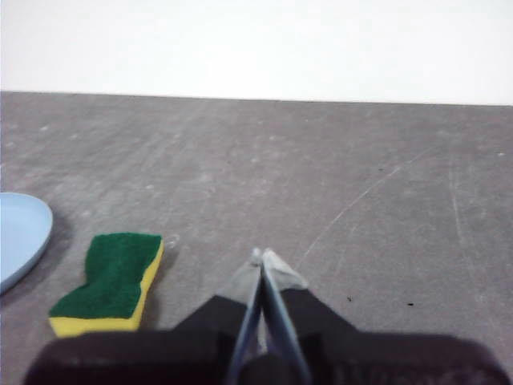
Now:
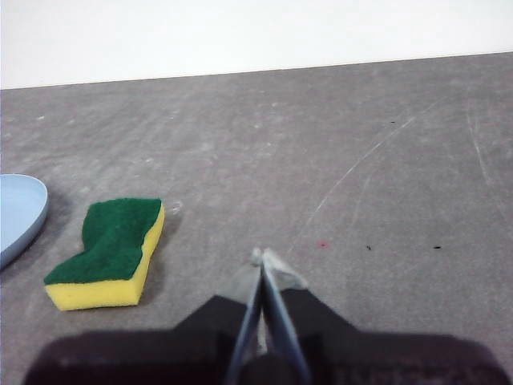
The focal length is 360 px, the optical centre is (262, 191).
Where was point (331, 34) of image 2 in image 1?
[330, 72]
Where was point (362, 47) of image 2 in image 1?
[359, 87]
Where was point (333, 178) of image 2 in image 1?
[322, 224]
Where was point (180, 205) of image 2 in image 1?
[177, 239]
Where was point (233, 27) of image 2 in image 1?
[238, 57]
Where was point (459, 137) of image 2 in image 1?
[440, 192]
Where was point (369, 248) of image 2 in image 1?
[349, 299]
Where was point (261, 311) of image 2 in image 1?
on the gripper
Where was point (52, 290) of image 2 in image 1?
[56, 323]
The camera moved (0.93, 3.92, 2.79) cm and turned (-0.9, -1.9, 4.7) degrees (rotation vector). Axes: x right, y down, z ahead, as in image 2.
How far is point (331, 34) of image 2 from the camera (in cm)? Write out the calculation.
Same point in image 1: (330, 72)
Lens distortion: small
With the camera's turn undone = (330, 72) rotated by (0.9, 1.9, -4.7) degrees = (332, 59)
Parallax in y = 59 − 34 = 25 px
Pixels from centre = 59 − 191 = -132 px
Depth = (focal length × move down − pixels from centre × move ahead) ÷ parallax = (360 × 3.92 − (-132) × 2.79) ÷ 25 = (1411.2 − (-368.28)) ÷ 25 = 1779.48 ÷ 25 = 71.2 cm
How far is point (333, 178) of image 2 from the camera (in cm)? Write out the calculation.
Same point in image 1: (322, 224)
Lens distortion: small
With the camera's turn undone = (322, 224) rotated by (0.9, 1.9, -4.7) degrees = (337, 213)
Parallax in y = 213 − 178 = 35 px
Pixels from centre = 213 − 191 = 22 px
Depth = (focal length × move down − pixels from centre × move ahead) ÷ parallax = (360 × 3.92 − 22 × 2.79) ÷ 35 = (1411.2 − 61.38) ÷ 35 = 1349.82 ÷ 35 = 38.6 cm
